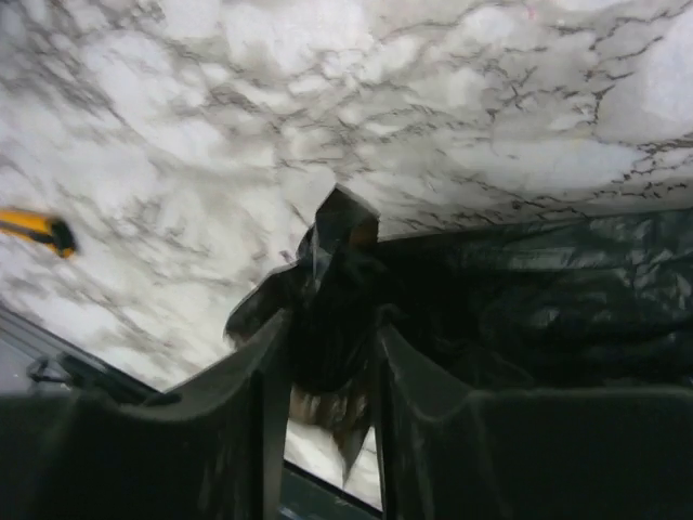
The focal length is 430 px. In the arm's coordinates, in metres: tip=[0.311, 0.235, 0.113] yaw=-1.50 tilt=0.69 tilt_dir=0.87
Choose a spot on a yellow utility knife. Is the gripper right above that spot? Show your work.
Yellow utility knife: pixel (47, 230)
Spot straight below the gripper: (333, 318)
Offset right in the picture ≈ -0.379 m
Offset up in the picture ≈ -0.049 m, after correcting for the viewing angle (in raw pixels, the point is above the landing spot)
Picture right, in the arm's axes = (cos(yaw), sin(yaw)) = (cos(-1.50), sin(-1.50)) = (0.071, -0.997)
Picture up, in the arm's axes = (-sin(yaw), cos(yaw)) = (0.997, 0.071)
Move = offset right × picture right + offset up × picture up = -0.379 × (0.071, -0.997) + (-0.049) × (0.997, 0.071) = (-0.076, 0.374) m
New position = tip + move = (0.311, 0.235) + (-0.076, 0.374) = (0.235, 0.609) m
Distance to move = √((-0.076)² + 0.374²) = 0.382 m
Lined up (within 0.02 m)? 0.382 ≥ 0.02, so no
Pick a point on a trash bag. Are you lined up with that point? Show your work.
Trash bag: pixel (566, 303)
Spot straight below the gripper: (333, 318)
Offset right in the picture ≈ 0.070 m
Offset up in the picture ≈ -0.015 m, after correcting for the viewing angle (in raw pixels, the point is above the landing spot)
Picture right, in the arm's axes = (cos(yaw), sin(yaw)) = (cos(-1.50), sin(-1.50)) = (0.071, -0.997)
Picture up, in the arm's axes = (-sin(yaw), cos(yaw)) = (0.997, 0.071)
Move = offset right × picture right + offset up × picture up = 0.070 × (0.071, -0.997) + (-0.015) × (0.997, 0.071) = (-0.010, -0.071) m
New position = tip + move = (0.311, 0.235) + (-0.010, -0.071) = (0.301, 0.164) m
Distance to move = √((-0.010)² + (-0.071)²) = 0.072 m
Lined up (within 0.02 m)? 0.072 ≥ 0.02, so no
